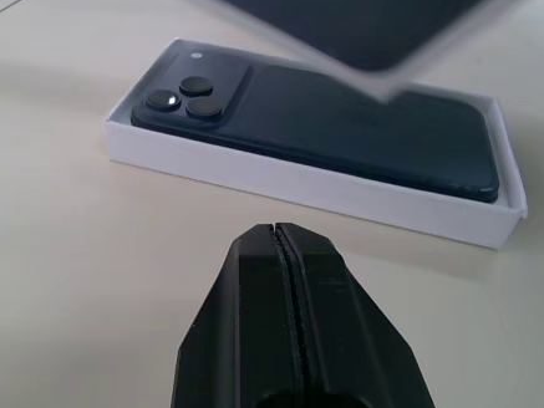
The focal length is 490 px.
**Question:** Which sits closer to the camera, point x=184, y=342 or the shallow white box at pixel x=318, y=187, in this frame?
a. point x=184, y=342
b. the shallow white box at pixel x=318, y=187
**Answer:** a

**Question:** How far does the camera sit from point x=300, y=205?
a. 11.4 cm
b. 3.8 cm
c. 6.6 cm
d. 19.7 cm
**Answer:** d

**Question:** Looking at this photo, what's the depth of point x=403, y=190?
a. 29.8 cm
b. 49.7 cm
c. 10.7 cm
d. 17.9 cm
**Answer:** d

